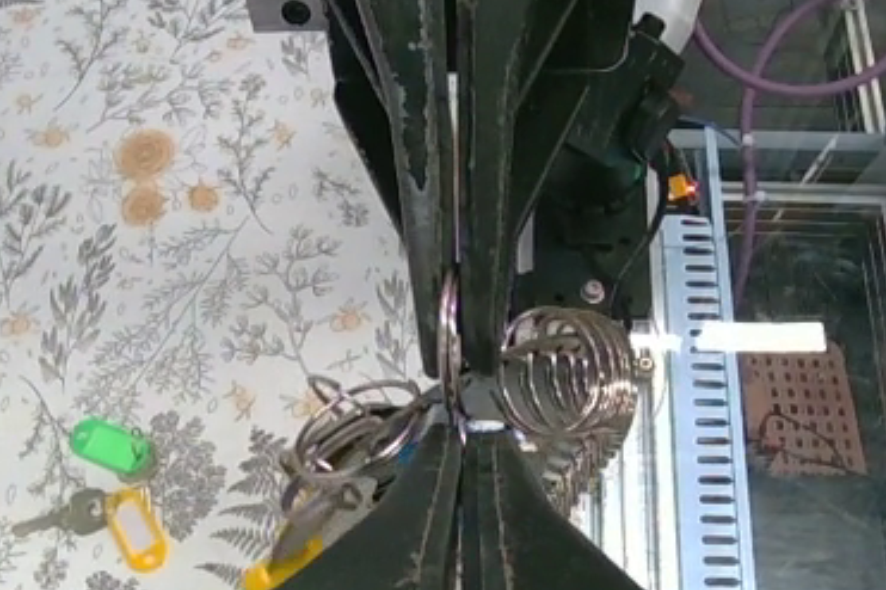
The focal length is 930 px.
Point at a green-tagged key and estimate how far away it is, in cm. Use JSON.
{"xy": [101, 440], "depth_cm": 52.5}
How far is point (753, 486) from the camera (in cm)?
51.2
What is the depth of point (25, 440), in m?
0.53
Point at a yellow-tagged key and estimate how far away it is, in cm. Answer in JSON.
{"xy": [132, 521], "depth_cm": 50.9}
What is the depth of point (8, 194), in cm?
60.2
